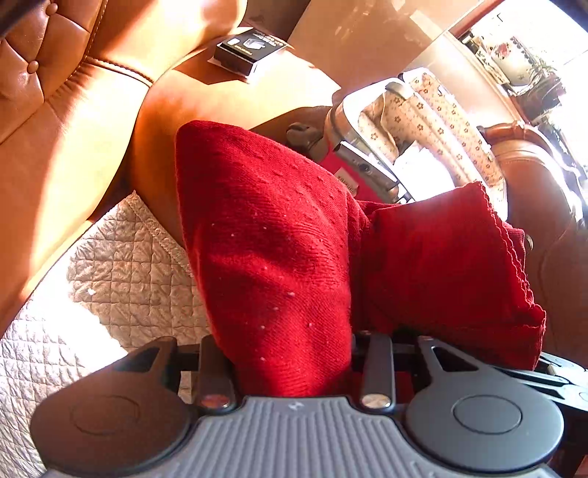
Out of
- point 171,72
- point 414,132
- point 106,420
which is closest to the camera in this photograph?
point 106,420

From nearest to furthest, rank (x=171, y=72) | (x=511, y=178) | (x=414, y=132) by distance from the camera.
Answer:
(x=171, y=72)
(x=414, y=132)
(x=511, y=178)

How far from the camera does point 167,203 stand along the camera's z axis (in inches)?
20.13

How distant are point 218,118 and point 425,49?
99.6cm

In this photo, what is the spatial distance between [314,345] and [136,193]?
59.2 centimetres

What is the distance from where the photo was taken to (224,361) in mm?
81

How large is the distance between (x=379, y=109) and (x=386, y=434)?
0.679 meters

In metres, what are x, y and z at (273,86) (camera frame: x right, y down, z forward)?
(-0.052, -0.368, 0.515)

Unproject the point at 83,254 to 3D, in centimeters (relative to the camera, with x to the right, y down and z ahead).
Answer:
(-43.8, -0.1, 43.4)

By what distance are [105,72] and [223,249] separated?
1.636 ft

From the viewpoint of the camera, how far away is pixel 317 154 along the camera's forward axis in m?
0.450

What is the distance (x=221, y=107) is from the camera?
0.468m

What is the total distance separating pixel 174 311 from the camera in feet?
1.651

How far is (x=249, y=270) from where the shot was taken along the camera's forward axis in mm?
86

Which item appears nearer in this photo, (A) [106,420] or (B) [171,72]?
(A) [106,420]

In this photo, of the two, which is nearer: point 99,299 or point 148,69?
point 148,69

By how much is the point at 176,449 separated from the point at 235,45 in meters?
0.654

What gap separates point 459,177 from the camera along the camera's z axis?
0.577 meters

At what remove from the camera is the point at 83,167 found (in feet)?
1.247

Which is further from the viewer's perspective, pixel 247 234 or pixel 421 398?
pixel 247 234

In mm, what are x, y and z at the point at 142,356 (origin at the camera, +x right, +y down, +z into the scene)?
(-55, 35, 80)

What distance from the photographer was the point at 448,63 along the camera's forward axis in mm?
925

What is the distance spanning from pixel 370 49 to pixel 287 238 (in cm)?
121.9
